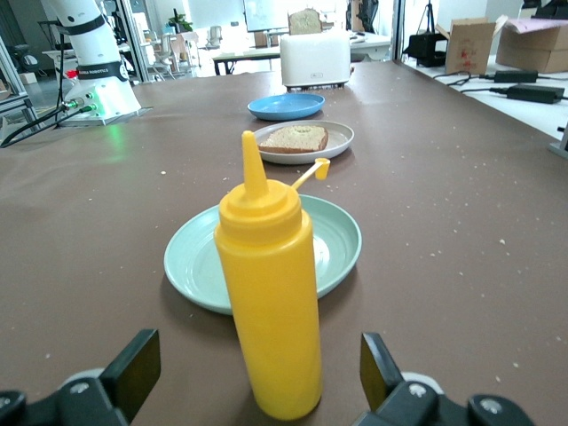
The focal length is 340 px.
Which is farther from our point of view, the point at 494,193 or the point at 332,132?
the point at 332,132

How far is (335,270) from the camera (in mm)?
323

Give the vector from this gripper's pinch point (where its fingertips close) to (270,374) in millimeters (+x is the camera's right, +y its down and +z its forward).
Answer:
(2, 31, 30)

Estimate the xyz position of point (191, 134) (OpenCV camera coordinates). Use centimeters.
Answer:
(-22.0, -18.5, 79.2)

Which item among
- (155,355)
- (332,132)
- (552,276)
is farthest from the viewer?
(332,132)

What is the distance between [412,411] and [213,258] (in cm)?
29.3

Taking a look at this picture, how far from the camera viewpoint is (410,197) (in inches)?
17.95

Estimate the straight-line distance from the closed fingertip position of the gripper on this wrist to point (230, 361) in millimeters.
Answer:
113

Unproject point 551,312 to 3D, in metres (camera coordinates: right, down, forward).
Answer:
(0.213, 0.079, 0.273)

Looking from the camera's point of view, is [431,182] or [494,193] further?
[431,182]

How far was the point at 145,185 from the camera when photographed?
0.560 metres

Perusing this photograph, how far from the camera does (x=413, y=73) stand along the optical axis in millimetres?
1264

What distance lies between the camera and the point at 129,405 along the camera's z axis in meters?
0.120

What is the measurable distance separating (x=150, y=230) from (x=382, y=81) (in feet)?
3.325

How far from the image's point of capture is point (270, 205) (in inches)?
5.85

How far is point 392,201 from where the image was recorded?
0.450 metres

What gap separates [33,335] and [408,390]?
32.9cm

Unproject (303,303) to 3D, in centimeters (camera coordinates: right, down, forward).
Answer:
(0.8, 4.5, 17.4)

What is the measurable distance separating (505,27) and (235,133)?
1.130m

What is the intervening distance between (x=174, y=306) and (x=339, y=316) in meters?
0.150

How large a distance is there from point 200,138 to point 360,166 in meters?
0.387

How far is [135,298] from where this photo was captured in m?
0.329

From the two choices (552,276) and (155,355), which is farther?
(552,276)

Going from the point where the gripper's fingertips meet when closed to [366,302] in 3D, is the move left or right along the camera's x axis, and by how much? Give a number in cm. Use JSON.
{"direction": "right", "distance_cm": 8.1}

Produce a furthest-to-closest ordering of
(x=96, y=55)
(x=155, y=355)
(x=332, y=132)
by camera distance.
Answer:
(x=96, y=55), (x=332, y=132), (x=155, y=355)

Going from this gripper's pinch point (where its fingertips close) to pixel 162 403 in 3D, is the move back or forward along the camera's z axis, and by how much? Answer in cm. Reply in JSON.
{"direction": "forward", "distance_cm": 7.0}

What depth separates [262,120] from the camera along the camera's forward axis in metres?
0.853
